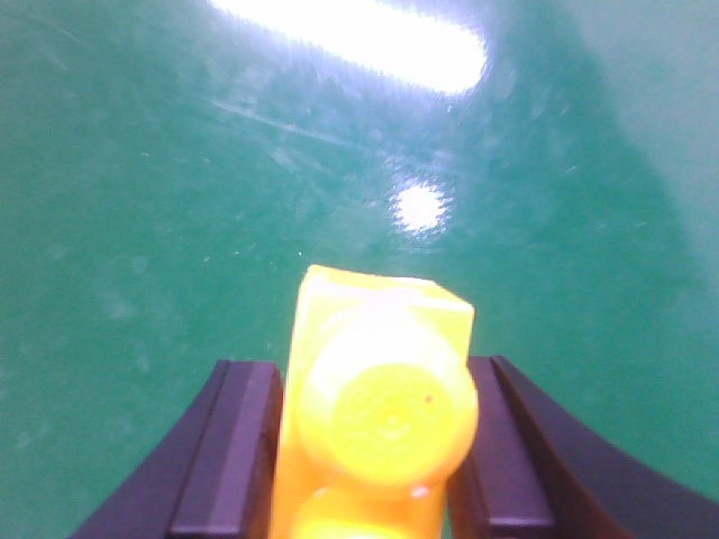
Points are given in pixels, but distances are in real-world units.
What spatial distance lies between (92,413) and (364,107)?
8.73 inches

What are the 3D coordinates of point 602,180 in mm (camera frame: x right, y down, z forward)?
(149, -43, 339)

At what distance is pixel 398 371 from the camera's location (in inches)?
3.21

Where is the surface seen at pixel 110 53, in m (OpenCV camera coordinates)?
(-0.140, -0.113, 0.318)

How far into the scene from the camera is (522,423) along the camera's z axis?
90 mm

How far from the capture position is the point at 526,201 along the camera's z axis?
1.084ft

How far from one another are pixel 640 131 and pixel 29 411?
1.241 ft

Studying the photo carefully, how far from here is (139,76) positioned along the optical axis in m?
0.317

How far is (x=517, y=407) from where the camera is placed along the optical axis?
0.306 feet

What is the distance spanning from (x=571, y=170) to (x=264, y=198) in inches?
7.27

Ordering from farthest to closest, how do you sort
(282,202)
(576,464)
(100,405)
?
1. (282,202)
2. (100,405)
3. (576,464)

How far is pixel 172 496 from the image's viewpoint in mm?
74

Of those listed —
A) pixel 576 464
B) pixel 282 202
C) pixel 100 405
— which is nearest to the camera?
pixel 576 464

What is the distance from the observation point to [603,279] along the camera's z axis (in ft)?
1.069

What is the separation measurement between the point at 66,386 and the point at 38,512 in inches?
2.34

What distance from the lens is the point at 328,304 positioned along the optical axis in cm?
9.9

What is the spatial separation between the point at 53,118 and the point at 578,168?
303 mm

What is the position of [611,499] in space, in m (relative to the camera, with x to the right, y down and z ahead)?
(0.030, 0.029, 0.066)

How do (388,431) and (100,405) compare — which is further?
(100,405)

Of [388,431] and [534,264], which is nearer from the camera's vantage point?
[388,431]

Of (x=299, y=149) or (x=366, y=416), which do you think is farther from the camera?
(x=299, y=149)

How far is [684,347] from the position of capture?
0.323 m

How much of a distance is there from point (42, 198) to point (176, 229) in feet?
0.232
